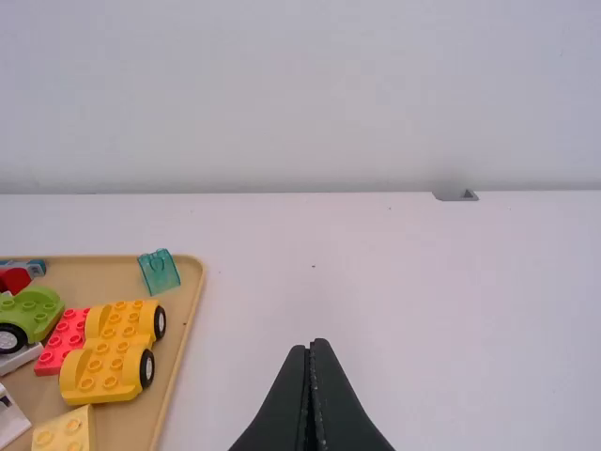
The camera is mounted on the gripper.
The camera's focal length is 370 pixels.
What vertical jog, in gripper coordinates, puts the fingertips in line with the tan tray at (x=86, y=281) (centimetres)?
You'd move 14.6 cm down.

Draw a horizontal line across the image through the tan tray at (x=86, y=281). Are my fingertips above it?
No.

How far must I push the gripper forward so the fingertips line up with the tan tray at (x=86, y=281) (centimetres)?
The tan tray at (x=86, y=281): 25.1 cm.

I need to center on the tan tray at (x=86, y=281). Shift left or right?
Hmm, left.

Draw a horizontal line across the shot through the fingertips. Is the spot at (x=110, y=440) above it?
No.

